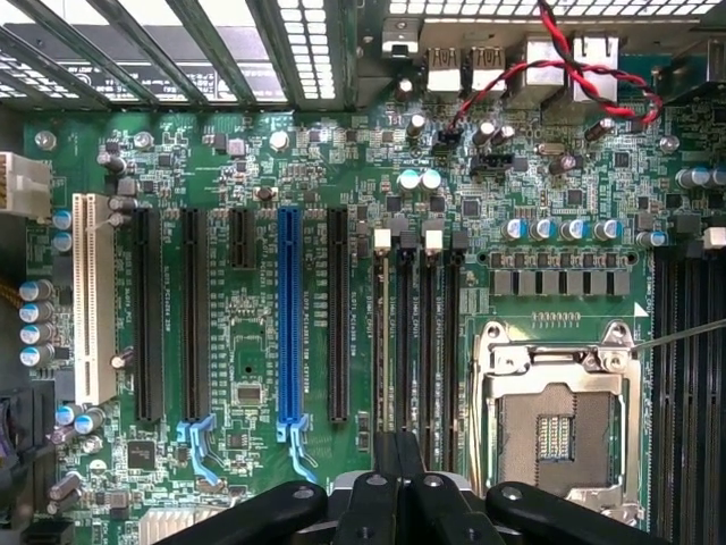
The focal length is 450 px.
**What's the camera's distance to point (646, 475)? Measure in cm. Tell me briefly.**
The distance from the camera to point (646, 475) is 19.9 centimeters.

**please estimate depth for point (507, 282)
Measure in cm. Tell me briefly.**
The depth of point (507, 282) is 19.2 centimeters.

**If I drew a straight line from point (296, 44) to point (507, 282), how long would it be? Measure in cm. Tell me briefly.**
A string stretched from point (296, 44) to point (507, 282) would measure 12.4 centimeters.

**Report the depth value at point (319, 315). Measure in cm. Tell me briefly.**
The depth of point (319, 315) is 19.6 centimeters.

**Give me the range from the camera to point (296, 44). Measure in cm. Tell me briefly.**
Along the camera's viewing axis, point (296, 44) is 13.6 centimeters out.

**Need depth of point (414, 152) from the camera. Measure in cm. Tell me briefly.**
Point (414, 152) has a depth from the camera of 19.5 centimeters.

